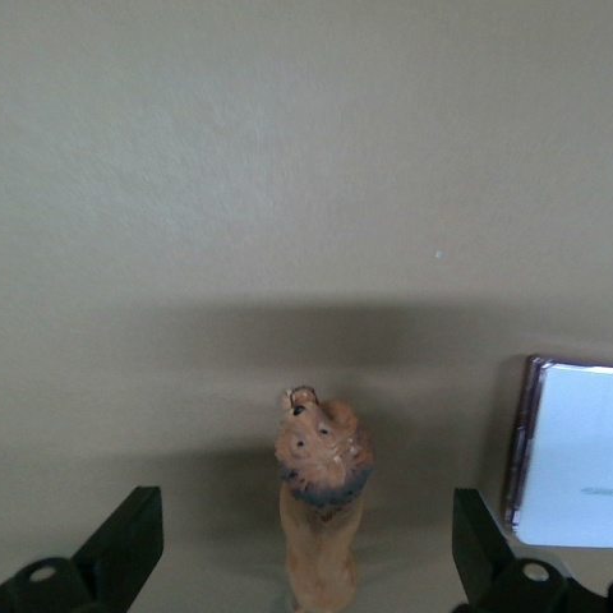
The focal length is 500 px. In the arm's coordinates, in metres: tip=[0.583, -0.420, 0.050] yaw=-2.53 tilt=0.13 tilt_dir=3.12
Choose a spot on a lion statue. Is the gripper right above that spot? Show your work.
Lion statue: pixel (321, 505)
Where the gripper would land: (308, 499)
Error right in the image: about 0.005 m
Error up in the image: about -0.002 m
Image right, in the arm's axes = (cos(yaw), sin(yaw)) = (cos(-2.53), sin(-2.53)) = (-0.819, -0.574)
Image up, in the arm's axes = (-sin(yaw), cos(yaw)) = (0.574, -0.819)
Move = error right * image right + error up * image up = 0.005 * (-0.819, -0.574) + (-0.002) * (0.574, -0.819) = (-0.005, -0.001) m
Goal = tip + move = (0.583, -0.420) + (-0.005, -0.001) = (0.578, -0.421) m
Distance to move = sqrt((-0.005)^2 + (-0.001)^2) = 0.005 m
Lined up (within 0.02 m)? 0.005 < 0.02, so yes
